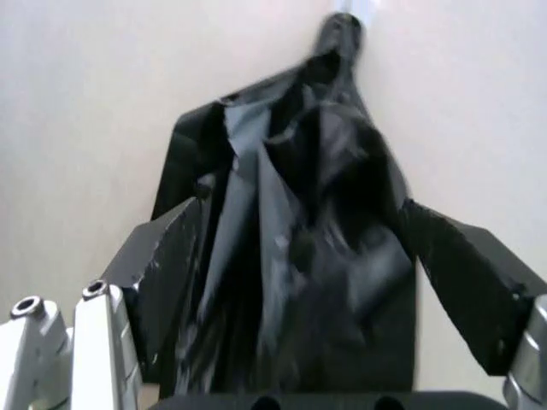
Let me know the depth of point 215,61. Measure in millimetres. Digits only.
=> 400
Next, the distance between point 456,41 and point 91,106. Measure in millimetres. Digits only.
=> 525
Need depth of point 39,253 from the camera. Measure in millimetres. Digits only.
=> 452
